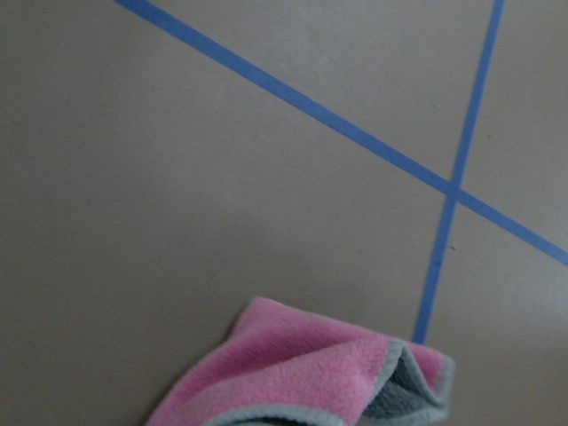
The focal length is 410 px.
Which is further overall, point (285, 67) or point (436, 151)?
point (436, 151)

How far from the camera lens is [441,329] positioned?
0.873ft

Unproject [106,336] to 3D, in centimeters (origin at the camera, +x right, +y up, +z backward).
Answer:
(-8.3, -5.8, -18.9)

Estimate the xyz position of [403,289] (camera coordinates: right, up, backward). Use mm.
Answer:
(74, -49, -258)

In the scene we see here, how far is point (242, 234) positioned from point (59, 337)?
9.7 cm

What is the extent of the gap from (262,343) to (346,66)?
0.177 metres

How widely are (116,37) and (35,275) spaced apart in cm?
12.2

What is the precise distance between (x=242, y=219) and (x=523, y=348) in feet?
0.743

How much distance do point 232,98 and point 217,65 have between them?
0.020 meters

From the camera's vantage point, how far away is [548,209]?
32.4 cm

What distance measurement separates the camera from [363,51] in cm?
27.0

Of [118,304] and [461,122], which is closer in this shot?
[118,304]

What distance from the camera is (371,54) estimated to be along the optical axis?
0.894 feet

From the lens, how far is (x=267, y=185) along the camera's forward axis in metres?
0.231

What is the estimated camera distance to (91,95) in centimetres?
20.0

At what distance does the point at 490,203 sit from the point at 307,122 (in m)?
0.154

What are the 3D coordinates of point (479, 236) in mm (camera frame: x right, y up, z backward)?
(138, -18, -290)

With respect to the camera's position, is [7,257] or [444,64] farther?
[444,64]

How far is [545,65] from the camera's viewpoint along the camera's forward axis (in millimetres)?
347

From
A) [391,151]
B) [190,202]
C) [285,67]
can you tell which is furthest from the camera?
[391,151]

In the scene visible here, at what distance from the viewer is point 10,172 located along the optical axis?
18.2 centimetres

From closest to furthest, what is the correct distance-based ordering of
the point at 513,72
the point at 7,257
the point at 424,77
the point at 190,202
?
the point at 7,257 < the point at 190,202 < the point at 424,77 < the point at 513,72

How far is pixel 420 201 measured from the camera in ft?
0.895
